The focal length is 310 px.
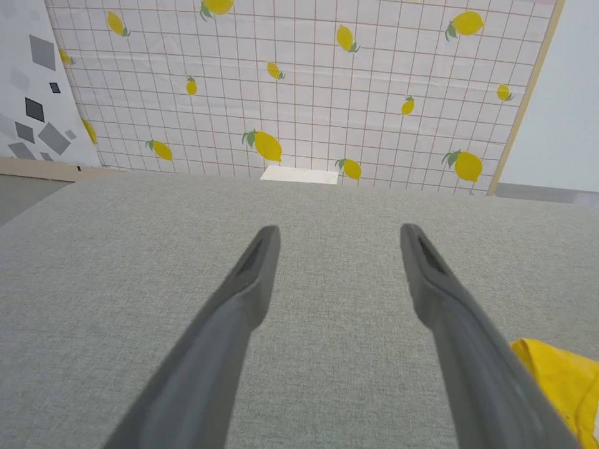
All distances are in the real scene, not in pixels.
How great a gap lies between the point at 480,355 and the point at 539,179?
3.991ft

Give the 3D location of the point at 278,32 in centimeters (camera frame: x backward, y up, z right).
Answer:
(-72.6, 47.0, -5.2)

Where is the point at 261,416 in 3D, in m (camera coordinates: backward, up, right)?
(-0.174, -0.107, -0.021)

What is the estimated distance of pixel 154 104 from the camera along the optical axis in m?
0.899

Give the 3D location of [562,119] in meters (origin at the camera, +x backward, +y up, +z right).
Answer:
(-0.835, 0.325, 0.810)

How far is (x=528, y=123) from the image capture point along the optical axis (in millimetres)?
857

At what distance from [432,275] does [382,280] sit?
0.176m

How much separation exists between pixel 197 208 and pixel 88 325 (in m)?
0.158

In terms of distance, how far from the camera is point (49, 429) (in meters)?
0.172

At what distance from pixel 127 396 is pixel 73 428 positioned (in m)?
0.028

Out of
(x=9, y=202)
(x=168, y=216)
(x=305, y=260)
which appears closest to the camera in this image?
(x=305, y=260)

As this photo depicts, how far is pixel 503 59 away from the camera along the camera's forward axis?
0.663 m

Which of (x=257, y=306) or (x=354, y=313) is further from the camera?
(x=354, y=313)

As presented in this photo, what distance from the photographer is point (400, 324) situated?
0.214 m

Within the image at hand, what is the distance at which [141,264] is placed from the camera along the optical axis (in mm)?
276

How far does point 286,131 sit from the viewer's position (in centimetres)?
87.1

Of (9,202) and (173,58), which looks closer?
(173,58)

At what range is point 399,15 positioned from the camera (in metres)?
0.657

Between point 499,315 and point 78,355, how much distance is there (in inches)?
11.58

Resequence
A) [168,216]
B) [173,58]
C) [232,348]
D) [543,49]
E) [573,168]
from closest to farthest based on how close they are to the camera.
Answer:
[232,348]
[168,216]
[543,49]
[173,58]
[573,168]

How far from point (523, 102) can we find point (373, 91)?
15.30 inches

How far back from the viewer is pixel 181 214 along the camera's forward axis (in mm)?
340
